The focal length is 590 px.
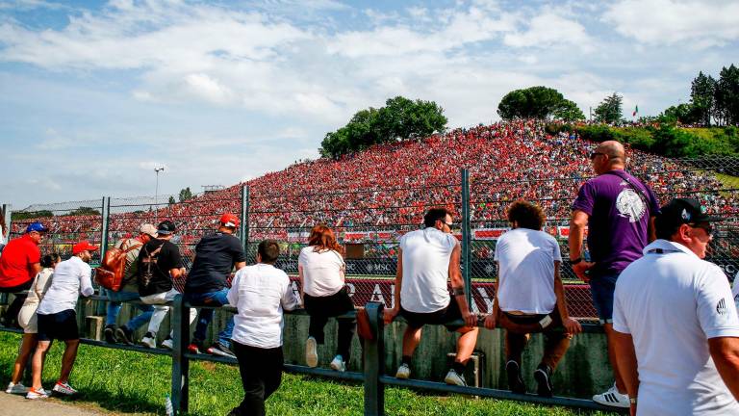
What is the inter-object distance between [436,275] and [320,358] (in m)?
3.92

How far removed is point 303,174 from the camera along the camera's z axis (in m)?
59.4

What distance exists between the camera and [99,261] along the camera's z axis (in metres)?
12.4

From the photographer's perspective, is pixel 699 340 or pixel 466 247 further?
pixel 466 247

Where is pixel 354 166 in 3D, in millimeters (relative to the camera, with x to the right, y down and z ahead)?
(-1482, -4158, 58844)

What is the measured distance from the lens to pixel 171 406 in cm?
561

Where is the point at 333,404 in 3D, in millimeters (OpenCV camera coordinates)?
(-395, 2152, 6477)

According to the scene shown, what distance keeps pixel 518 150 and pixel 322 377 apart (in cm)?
3970

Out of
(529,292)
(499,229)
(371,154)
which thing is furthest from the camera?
(371,154)

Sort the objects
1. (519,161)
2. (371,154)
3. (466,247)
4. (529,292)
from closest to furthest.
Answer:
(529,292) → (466,247) → (519,161) → (371,154)

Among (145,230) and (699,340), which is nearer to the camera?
(699,340)

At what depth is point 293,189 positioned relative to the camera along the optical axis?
51625mm

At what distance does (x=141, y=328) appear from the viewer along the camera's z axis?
10.3 m

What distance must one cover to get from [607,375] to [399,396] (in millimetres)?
2296

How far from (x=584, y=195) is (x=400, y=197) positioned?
980 centimetres

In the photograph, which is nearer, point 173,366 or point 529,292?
point 529,292

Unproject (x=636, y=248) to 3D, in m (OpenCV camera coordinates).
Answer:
(1.80, 0.28, 3.98)

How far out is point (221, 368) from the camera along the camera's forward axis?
8.34 m

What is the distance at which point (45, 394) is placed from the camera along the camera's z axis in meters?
6.63

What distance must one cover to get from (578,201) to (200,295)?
157 inches

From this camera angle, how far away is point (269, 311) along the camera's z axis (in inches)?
194

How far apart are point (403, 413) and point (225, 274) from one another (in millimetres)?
2382

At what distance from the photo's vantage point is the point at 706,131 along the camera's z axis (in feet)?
202
